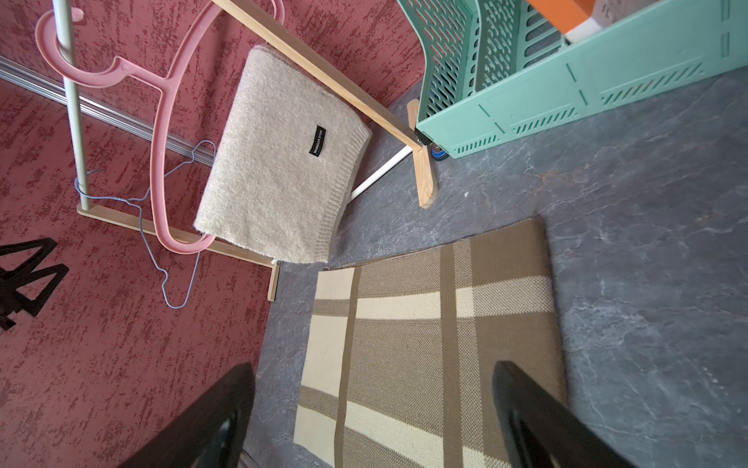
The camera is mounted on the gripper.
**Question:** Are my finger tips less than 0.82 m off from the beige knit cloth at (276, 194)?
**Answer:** Yes.

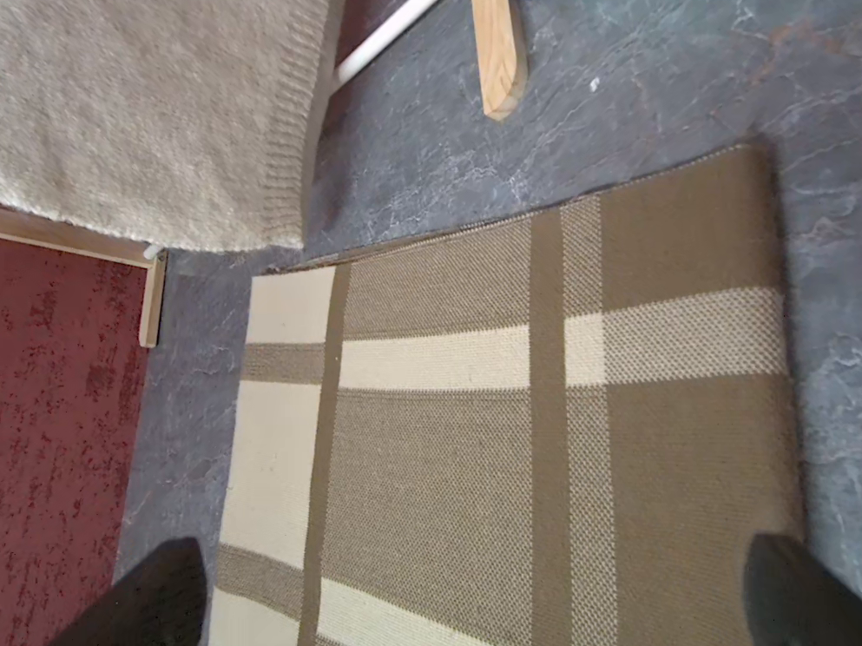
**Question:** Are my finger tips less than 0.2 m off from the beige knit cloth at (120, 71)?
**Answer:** No.

